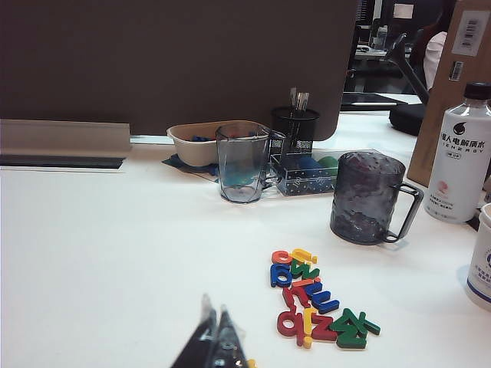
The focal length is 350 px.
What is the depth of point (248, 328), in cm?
31.1
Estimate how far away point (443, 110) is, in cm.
54.9
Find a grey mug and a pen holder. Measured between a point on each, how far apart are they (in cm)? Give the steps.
Grey mug: pixel (368, 198), depth ≈ 41.9 cm
Pen holder: pixel (296, 130), depth ≈ 64.0 cm
Gap in the image plane ≈ 12.8 cm
Depth gap = 64.0 − 41.9 = 22.1 cm
Distance = √(gap in the image plane² + depth gap²) = √(12.8² + 22.1²) = 25.5 cm
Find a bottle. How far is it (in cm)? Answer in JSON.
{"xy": [459, 156], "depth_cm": 46.3}
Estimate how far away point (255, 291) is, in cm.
35.3
